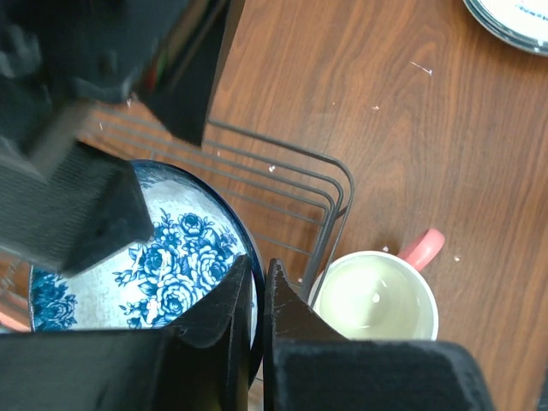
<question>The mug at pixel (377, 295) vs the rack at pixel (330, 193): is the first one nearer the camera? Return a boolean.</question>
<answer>true</answer>
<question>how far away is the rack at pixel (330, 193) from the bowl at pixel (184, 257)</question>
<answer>7.7 in</answer>
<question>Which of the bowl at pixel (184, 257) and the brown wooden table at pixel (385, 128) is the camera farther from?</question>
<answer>the brown wooden table</answer>
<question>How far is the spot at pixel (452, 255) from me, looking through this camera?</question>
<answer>12.0 in</answer>
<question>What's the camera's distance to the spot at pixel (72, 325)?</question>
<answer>6.4 in</answer>
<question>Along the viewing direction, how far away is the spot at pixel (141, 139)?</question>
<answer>15.0 in</answer>
